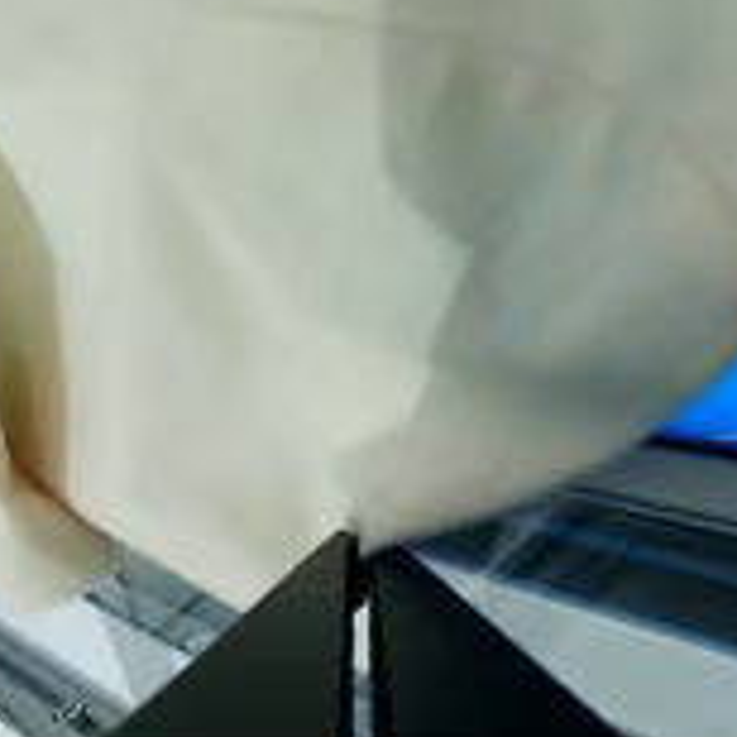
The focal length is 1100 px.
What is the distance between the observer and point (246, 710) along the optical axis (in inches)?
4.16

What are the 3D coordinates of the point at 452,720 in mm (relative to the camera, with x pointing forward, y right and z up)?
(106, 8, -34)

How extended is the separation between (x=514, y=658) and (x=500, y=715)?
0.015 metres

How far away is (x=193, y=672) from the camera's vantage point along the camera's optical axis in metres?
0.114

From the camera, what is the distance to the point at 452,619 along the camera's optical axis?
0.130 meters

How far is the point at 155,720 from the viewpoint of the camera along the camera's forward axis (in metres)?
0.103

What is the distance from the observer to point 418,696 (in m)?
0.113

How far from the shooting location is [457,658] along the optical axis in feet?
0.392

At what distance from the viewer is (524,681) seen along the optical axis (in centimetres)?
11.4

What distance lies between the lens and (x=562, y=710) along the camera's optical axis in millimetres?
108

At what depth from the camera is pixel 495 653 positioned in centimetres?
12.1

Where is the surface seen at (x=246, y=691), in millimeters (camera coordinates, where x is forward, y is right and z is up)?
(110, -12, -33)

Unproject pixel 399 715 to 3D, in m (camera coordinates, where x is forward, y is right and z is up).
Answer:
(0.119, 0.003, -0.038)
